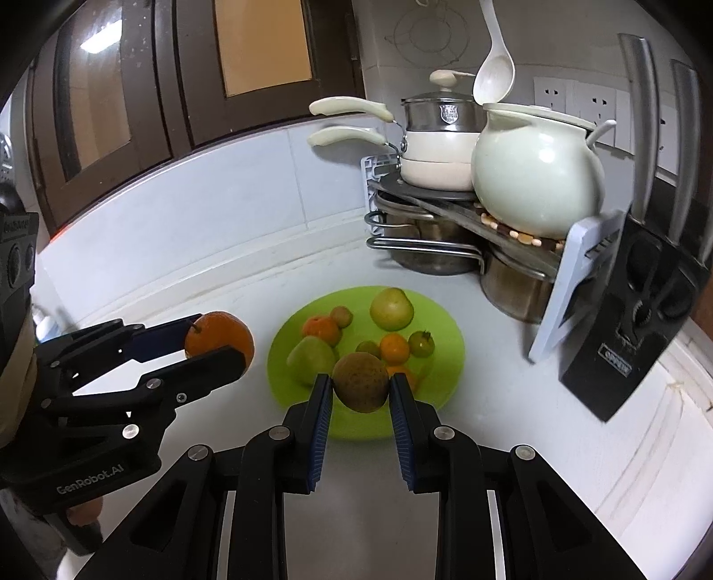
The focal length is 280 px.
How far is the spot at pixel [267, 439] from me, looking through this camera? Give it in cm. A rough figure will do. approx. 7cm
Which is closest to the camera between the spot at pixel [420, 396] and the spot at pixel [388, 499]? the spot at pixel [388, 499]
Which one is more in the foreground, the spot at pixel [261, 81] or the spot at pixel [525, 324]? the spot at pixel [525, 324]
